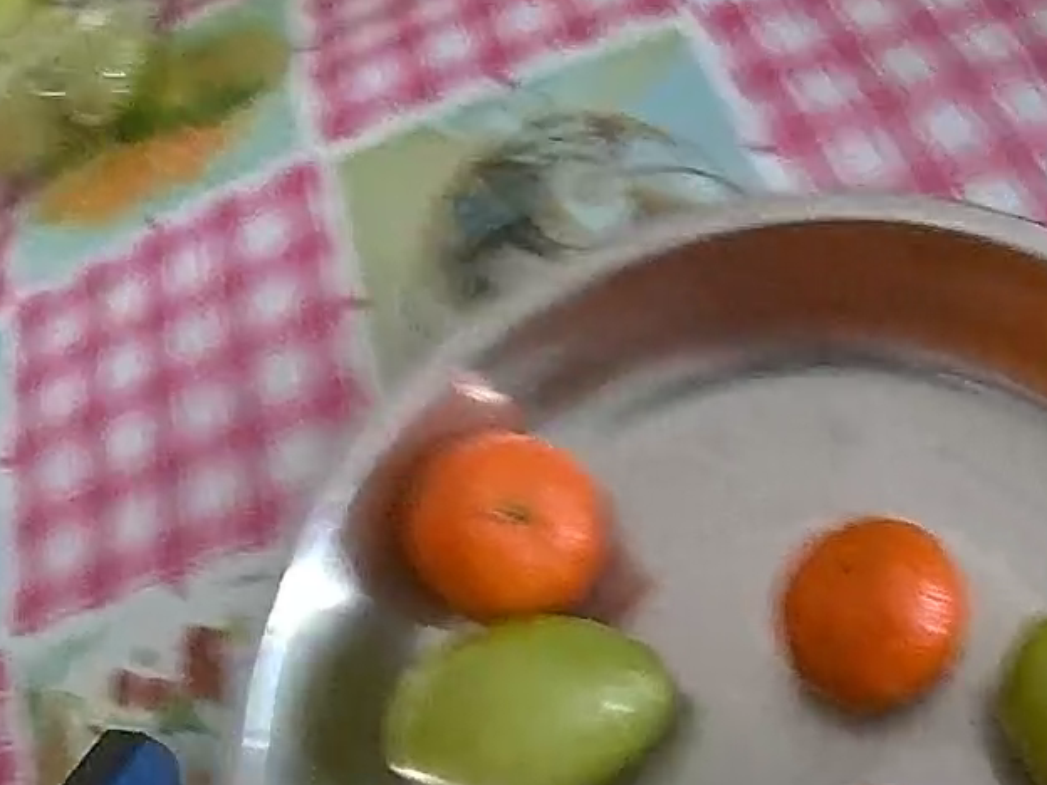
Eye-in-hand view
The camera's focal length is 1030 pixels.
- If a crop box centered on the green mango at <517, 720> were slid until it was centered on the orange at <871, 592>, would it slide left or right?
- right
- Seen from the camera, does reaching the orange at <871, 592> from its right put the hand between the green mango and the orange at <871, 592>?
- no
